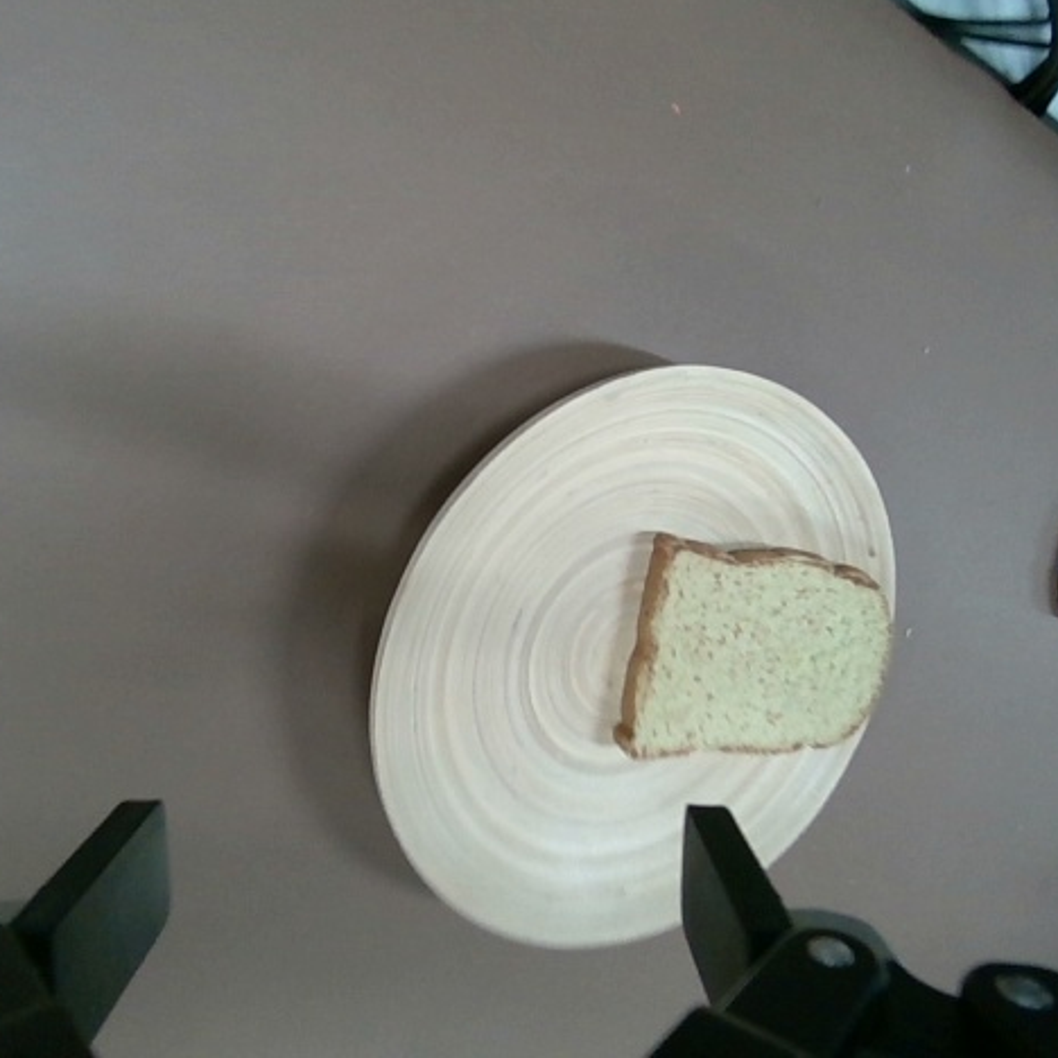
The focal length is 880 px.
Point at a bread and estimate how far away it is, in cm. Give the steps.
Pixel: (760, 652)
Edges: (745, 751), (770, 549)
Size in the image = sqrt((770 - 745)^2 + (751 - 549)^2) = 204 px
Actual size ≈ 11.3 cm
Distance = focal length * actual size / size in the image = 880 * 11.3 / 204 = 48.7 cm
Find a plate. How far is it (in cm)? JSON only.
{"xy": [545, 833], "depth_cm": 46.1}
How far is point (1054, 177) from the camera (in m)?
0.528
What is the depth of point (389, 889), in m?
0.454
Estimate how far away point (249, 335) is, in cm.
36.1
